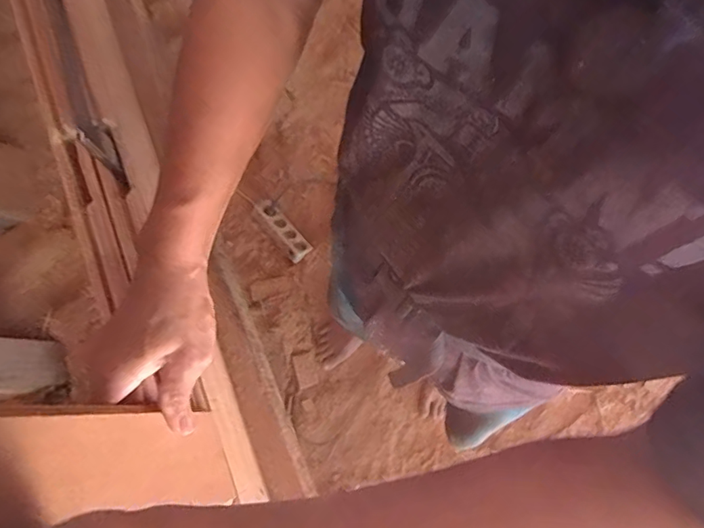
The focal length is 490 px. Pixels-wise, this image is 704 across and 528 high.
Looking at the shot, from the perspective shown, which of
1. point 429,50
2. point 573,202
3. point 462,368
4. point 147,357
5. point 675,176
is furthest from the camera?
point 462,368

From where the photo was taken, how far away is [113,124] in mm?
564

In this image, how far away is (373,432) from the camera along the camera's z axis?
1227 millimetres

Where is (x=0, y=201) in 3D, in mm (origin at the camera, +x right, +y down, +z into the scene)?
(-839, -150, 1257)

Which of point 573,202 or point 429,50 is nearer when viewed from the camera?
point 573,202

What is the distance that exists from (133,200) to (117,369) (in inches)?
9.35

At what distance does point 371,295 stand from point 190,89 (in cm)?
21.4

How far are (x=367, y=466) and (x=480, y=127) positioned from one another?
3.685 ft

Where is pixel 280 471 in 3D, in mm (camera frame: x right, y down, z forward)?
(-78, 230, 551)

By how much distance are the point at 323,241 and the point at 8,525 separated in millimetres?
1167

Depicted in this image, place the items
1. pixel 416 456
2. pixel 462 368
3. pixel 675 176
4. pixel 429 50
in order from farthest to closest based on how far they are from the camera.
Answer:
pixel 416 456 > pixel 462 368 > pixel 429 50 > pixel 675 176

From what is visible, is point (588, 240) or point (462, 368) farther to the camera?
point (462, 368)

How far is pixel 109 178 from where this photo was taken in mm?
533

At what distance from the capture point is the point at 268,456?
1.803ft

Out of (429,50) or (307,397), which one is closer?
(429,50)

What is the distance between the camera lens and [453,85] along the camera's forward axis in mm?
223

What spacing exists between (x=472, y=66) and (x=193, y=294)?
0.262 metres

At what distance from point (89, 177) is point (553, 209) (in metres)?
0.490

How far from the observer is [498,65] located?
0.197 meters

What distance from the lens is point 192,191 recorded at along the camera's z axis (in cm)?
36.4

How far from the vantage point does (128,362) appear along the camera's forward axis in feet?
1.152

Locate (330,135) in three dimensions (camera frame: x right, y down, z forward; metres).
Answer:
(-0.060, -0.380, 1.461)

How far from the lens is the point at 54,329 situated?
1.229 m
